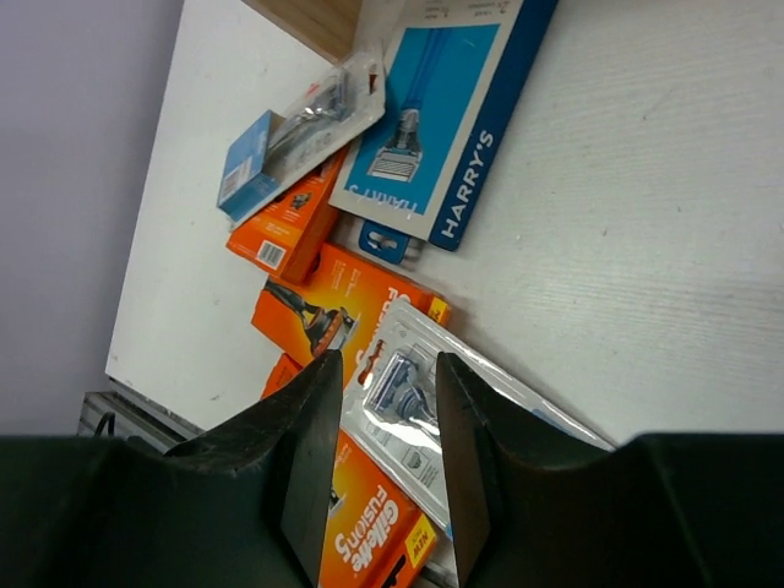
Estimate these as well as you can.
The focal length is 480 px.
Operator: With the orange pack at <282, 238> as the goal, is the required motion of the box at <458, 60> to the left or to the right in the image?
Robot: Left.
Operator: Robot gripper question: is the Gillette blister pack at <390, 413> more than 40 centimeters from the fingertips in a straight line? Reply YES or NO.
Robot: NO.
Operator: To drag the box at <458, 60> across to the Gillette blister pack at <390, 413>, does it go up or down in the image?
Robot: Down.
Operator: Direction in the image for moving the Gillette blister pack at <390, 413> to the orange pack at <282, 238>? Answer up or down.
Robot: Up.
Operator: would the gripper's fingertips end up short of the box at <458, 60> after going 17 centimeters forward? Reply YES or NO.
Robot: YES.
